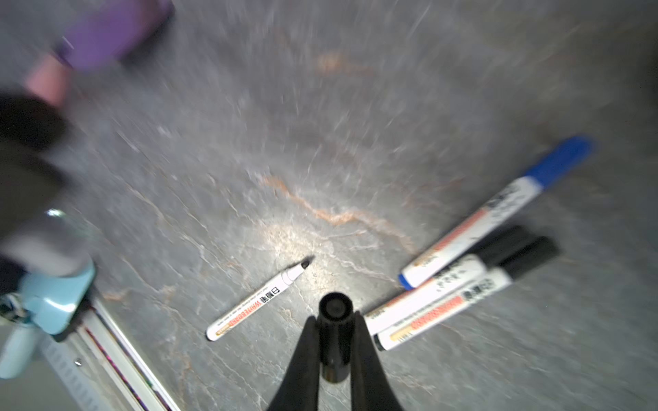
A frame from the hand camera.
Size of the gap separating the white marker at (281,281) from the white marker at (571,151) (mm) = 70
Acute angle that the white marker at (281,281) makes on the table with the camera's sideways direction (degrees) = 37
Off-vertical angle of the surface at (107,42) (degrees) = 74
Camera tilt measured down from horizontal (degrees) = 73
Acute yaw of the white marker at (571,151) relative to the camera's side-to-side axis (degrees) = 43
